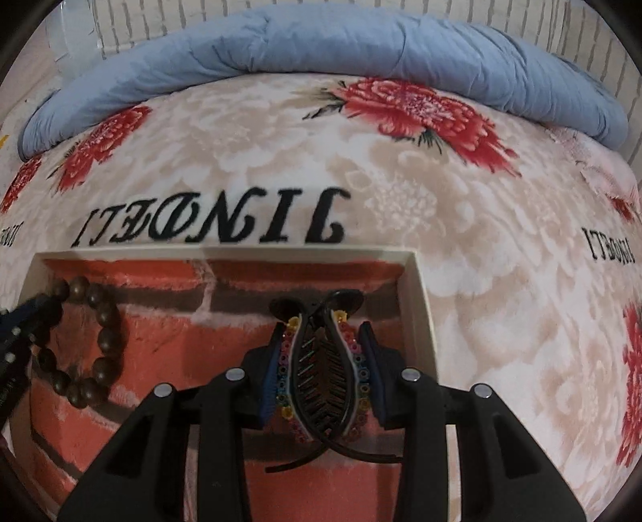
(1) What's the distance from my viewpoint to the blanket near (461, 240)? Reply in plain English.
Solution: Seen from the camera, the blanket near (461, 240) lies at a depth of 15.6 centimeters.
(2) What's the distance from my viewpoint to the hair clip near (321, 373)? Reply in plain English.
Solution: Seen from the camera, the hair clip near (321, 373) lies at a depth of 9.9 centimeters.
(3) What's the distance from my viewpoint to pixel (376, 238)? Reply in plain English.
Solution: Seen from the camera, pixel (376, 238) lies at a depth of 16.5 centimeters.
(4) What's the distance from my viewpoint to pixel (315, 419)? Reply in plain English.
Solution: Seen from the camera, pixel (315, 419) lies at a depth of 8.0 centimeters.
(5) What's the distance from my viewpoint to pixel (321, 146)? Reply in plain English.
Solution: Seen from the camera, pixel (321, 146) lies at a depth of 21.2 centimeters.
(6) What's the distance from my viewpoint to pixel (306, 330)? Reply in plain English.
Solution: Seen from the camera, pixel (306, 330) lies at a depth of 10.4 centimeters.
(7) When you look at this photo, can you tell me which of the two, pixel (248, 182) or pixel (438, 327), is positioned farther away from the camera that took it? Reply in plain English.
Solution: Comparing pixel (248, 182) with pixel (438, 327), the object at greater depth is pixel (248, 182).
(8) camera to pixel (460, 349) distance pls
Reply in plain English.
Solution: In this image, the depth of pixel (460, 349) is roughly 12.3 centimeters.
